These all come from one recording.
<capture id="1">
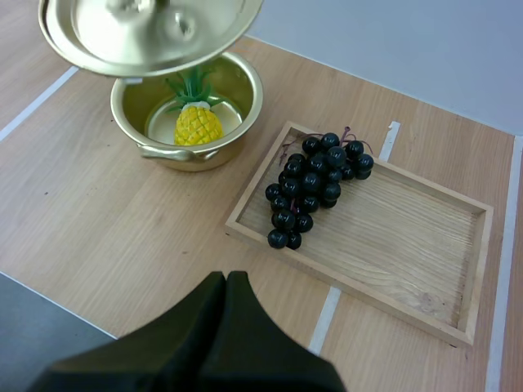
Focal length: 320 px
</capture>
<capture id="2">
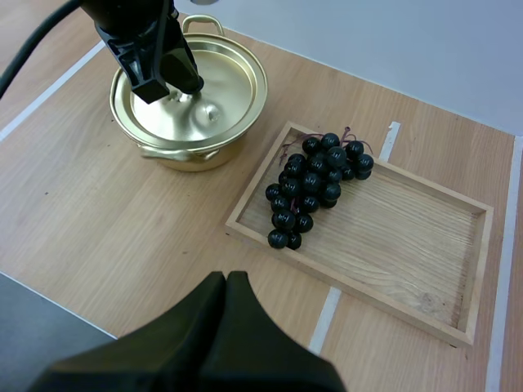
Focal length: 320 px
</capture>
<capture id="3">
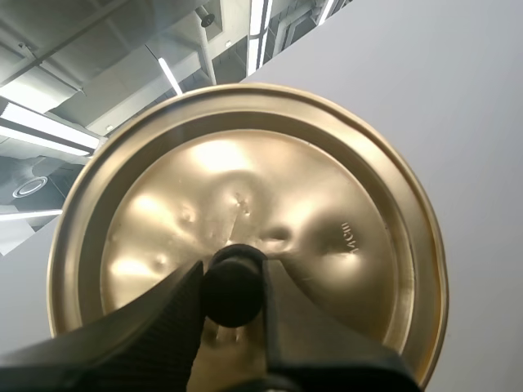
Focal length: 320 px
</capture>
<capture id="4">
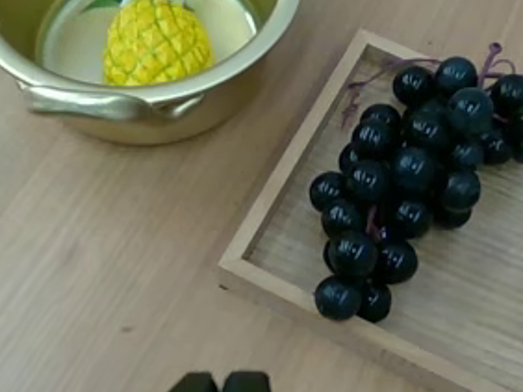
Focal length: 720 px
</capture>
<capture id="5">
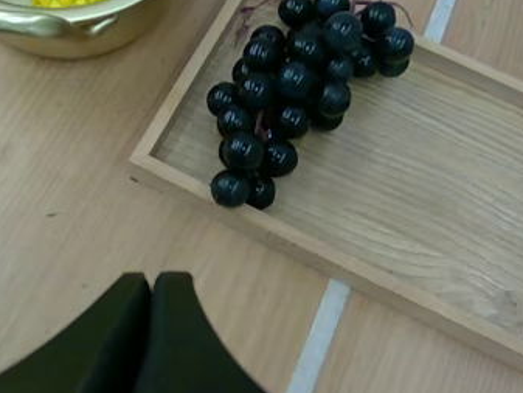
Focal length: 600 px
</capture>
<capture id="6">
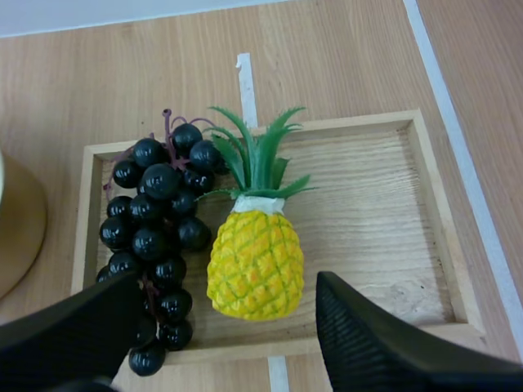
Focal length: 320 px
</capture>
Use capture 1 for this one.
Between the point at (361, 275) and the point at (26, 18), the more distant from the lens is the point at (26, 18).
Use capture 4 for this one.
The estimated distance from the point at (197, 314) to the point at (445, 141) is 14.3 cm.
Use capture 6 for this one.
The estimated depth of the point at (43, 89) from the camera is 29.5 cm.
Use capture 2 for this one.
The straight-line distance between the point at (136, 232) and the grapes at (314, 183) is 20.2 cm.
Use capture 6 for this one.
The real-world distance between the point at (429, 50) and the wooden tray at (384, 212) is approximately 16.3 cm.
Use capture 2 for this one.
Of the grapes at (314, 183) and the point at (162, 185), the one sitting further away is the point at (162, 185).
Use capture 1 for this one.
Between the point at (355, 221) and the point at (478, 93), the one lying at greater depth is the point at (478, 93).
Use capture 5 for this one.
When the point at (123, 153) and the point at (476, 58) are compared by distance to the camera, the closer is the point at (123, 153).
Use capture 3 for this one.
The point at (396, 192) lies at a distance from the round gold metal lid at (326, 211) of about 3.0 cm.
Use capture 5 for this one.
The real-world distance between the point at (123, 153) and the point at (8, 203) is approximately 7.0 cm.
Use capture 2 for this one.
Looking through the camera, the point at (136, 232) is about 34.9 cm away.
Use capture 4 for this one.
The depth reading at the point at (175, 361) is 33.8 cm.
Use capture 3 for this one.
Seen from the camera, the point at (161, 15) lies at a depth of 196.4 cm.
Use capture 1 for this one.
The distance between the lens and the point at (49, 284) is 31.9 cm.
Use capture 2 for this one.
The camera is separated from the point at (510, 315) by 32.7 cm.
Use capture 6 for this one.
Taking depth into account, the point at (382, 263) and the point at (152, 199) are 16.0 cm apart.
